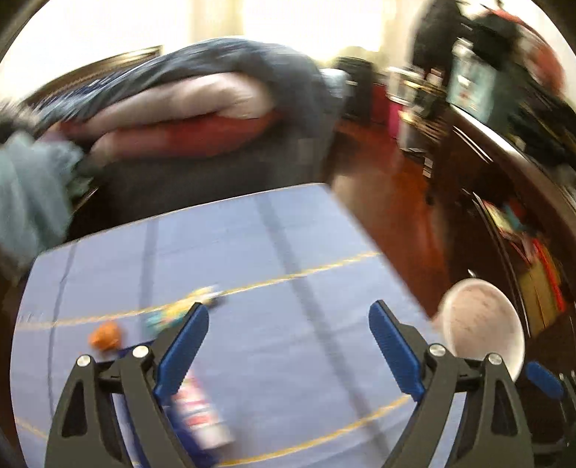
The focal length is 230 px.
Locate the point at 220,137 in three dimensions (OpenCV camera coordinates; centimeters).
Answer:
(-11.7, -16.8, 35.9)

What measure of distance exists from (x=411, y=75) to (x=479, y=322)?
6.808 feet

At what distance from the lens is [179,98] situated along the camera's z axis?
13.03 inches

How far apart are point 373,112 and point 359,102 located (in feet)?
0.669

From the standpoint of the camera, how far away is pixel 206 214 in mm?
299

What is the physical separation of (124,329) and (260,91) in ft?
1.254

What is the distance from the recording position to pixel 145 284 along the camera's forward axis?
0.215m

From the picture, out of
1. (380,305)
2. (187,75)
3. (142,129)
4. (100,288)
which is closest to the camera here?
(380,305)

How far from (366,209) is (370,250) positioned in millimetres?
944

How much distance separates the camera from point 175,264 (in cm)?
23.6

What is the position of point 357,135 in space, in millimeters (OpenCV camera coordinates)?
(648, -930, 1926)

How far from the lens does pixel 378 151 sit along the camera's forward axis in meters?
1.690

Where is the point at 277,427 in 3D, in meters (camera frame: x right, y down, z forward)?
(-0.008, 0.145, 0.125)

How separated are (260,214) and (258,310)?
0.450ft

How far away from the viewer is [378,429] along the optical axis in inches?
4.69

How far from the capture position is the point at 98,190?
0.507 m

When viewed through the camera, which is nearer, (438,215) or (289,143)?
(289,143)

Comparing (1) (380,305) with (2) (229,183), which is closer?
(1) (380,305)

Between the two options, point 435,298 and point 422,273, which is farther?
point 422,273

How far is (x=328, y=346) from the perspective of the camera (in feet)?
0.580

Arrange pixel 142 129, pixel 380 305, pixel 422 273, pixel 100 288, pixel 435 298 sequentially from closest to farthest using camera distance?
pixel 380 305 < pixel 100 288 < pixel 142 129 < pixel 435 298 < pixel 422 273

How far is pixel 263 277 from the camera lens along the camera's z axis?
228mm

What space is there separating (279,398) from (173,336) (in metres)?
0.116
